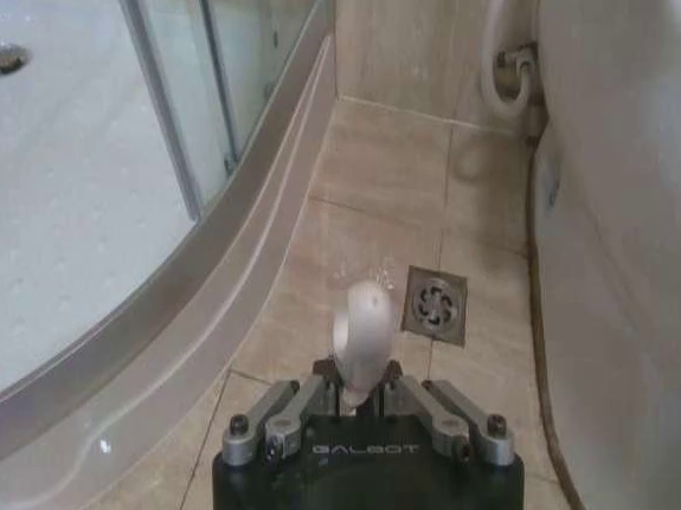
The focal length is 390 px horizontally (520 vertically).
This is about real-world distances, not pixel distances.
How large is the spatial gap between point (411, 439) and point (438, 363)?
0.330 m

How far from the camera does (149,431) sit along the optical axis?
0.379 metres

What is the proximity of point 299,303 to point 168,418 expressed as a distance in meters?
0.170

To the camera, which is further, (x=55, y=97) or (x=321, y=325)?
(x=55, y=97)

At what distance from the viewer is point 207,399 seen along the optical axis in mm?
418

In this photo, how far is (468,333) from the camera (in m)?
0.461

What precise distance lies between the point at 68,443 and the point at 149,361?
76 mm

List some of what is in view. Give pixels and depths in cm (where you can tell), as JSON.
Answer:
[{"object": "shower tray", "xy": [42, 199], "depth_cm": 57.8}, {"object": "toilet brush", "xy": [363, 328]}]

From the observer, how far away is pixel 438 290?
1.599 feet

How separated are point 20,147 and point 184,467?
547 millimetres

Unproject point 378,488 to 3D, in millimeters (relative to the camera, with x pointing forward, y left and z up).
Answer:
(108, -10, -49)

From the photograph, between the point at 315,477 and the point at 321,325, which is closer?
the point at 315,477

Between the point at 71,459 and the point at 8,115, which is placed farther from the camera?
the point at 8,115

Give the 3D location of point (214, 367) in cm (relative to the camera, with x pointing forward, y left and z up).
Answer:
(43.1, 14.2, -9.5)

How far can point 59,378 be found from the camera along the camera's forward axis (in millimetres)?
299

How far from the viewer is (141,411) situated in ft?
1.194

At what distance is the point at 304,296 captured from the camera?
482 millimetres

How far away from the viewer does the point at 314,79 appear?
0.672m
